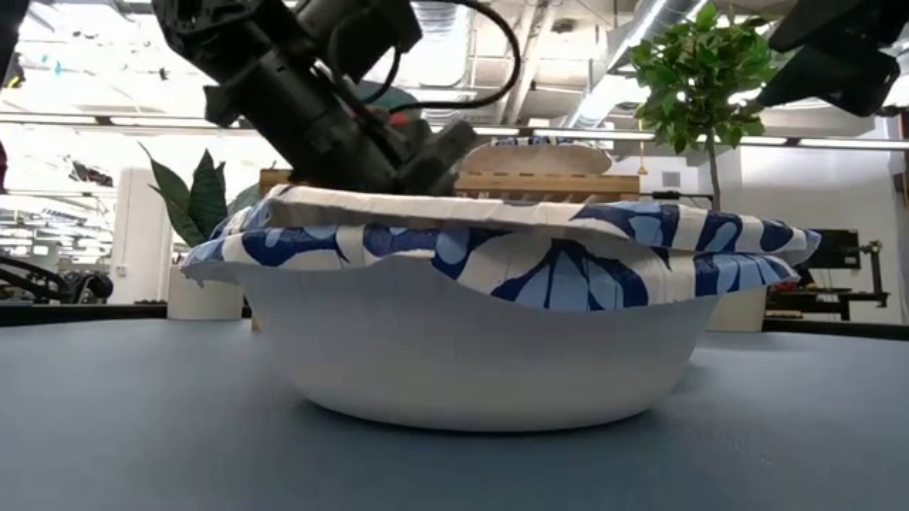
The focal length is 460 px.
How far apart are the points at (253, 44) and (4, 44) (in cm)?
24.2
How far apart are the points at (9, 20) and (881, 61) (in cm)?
63.9
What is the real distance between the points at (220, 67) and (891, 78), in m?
0.446
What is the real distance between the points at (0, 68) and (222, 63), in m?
0.230
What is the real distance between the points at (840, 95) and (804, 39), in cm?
12.8
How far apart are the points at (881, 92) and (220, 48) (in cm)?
43.6
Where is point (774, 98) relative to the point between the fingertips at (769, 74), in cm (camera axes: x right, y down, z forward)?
1.4, 0.9, 1.5
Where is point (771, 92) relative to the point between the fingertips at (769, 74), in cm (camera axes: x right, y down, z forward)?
1.4, 0.5, 1.8
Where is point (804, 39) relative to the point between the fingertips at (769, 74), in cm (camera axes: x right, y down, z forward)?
0.3, -1.0, -2.4
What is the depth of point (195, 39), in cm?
30.9
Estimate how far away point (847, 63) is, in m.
0.284
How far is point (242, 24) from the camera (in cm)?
31.0
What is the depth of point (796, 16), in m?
0.248
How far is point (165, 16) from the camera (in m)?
0.313
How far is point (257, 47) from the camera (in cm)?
33.0
